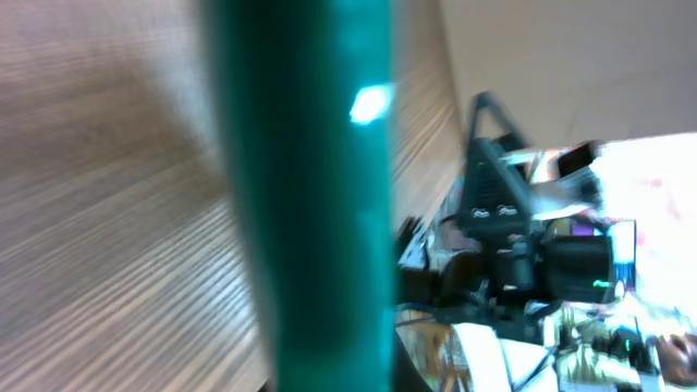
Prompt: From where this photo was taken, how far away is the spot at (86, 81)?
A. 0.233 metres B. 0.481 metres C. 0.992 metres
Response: A

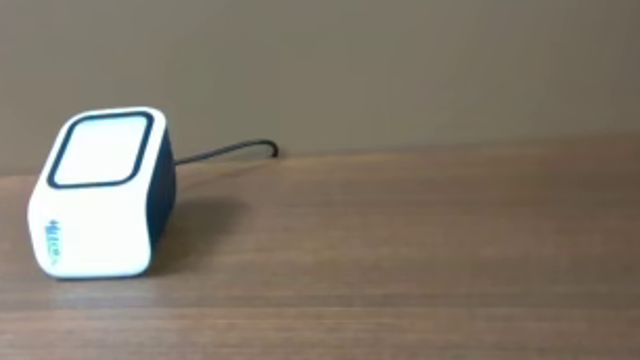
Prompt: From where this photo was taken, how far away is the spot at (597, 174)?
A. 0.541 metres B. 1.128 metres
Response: A

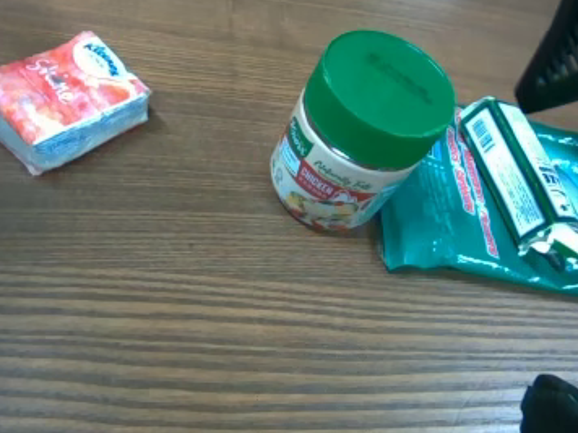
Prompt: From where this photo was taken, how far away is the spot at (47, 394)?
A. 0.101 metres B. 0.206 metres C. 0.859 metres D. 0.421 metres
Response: B

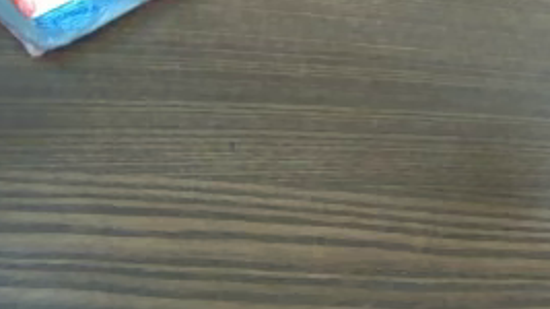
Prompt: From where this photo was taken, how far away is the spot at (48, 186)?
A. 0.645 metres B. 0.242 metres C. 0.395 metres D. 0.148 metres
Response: B

